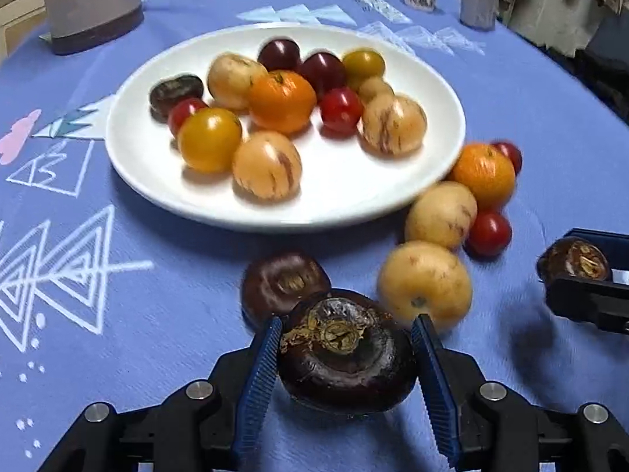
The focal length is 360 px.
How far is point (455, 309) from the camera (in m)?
0.148
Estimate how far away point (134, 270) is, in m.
0.168
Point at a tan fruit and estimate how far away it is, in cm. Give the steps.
Pixel: (422, 278)
Endpoints: (378, 277), (472, 293)
Apparent span = √((472 − 378)² + (293 − 277)²) = 95 px
Actual span ≈ 4.2 cm
Depth = focal length × actual span / apparent span = 360 × 4.2 / 95 = 15.9 cm
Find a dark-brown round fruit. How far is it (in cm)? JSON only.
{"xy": [344, 354], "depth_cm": 10.5}
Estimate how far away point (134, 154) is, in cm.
19.4
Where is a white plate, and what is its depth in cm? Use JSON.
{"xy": [347, 186], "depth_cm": 21.6}
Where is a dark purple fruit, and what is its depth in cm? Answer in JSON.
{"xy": [170, 91], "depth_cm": 22.5}
